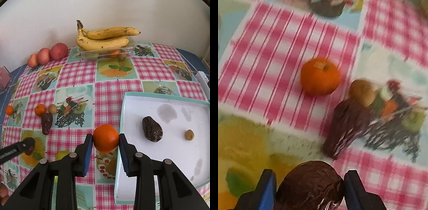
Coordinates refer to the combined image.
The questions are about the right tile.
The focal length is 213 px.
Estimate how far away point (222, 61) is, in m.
0.19
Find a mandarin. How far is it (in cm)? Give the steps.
Pixel: (320, 76)
Edge pixels: (299, 81), (340, 71)
Size in pixels = √((340 − 299)² + (81 − 71)²) = 42 px
Real size ≈ 3.7 cm
Depth = focal length × real size ÷ size in pixels = 213 × 3.7 ÷ 42 = 18.8 cm
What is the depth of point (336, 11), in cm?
22.9
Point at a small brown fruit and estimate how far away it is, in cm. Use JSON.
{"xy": [362, 92], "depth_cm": 18.9}
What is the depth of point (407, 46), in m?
0.24
